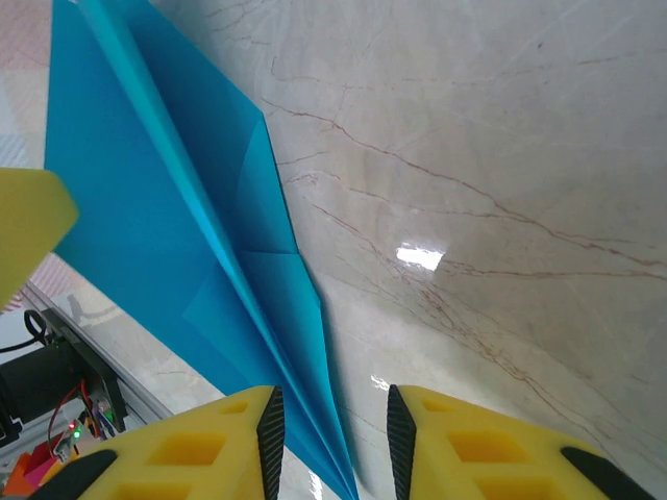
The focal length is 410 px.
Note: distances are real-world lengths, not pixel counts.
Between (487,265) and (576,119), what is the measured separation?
0.105 ft

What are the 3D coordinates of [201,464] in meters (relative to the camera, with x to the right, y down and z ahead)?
(-0.022, 0.037, 0.070)

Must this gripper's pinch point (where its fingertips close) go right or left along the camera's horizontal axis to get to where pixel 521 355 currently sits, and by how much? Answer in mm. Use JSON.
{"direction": "right", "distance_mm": 40}

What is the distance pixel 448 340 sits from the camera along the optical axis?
0.10 m

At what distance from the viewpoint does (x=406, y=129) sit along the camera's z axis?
0.290 feet

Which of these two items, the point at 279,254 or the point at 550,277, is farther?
the point at 279,254

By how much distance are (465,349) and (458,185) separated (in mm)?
39

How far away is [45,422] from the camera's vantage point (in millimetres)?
419

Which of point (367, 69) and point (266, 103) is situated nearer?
point (367, 69)

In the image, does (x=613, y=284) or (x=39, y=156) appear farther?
(x=39, y=156)

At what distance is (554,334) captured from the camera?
80 mm

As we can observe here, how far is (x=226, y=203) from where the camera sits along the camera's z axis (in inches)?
5.42

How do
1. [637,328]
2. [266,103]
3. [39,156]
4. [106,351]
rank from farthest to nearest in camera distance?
[106,351] → [39,156] → [266,103] → [637,328]

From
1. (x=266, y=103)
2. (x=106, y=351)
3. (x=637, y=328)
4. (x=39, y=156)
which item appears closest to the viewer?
(x=637, y=328)

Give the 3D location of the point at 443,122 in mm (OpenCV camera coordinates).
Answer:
(23, -26, 82)

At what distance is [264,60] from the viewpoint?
11.1 cm

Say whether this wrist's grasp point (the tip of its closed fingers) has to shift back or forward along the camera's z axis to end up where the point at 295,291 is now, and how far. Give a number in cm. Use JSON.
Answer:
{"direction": "forward", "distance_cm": 3.7}

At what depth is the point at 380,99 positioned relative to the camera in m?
0.09

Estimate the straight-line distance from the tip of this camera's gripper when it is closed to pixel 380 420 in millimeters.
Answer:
40

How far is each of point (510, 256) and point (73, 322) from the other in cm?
45.4

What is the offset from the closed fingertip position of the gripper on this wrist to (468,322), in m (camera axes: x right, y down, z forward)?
(0.030, -0.019, 0.001)

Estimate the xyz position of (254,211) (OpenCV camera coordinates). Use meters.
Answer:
(-0.024, -0.013, 0.131)

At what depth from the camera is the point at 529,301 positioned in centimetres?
8.2

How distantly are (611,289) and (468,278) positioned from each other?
2.7cm

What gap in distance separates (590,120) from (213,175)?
0.355 feet

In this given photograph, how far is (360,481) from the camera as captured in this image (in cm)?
14.5

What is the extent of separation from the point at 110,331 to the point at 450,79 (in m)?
0.32
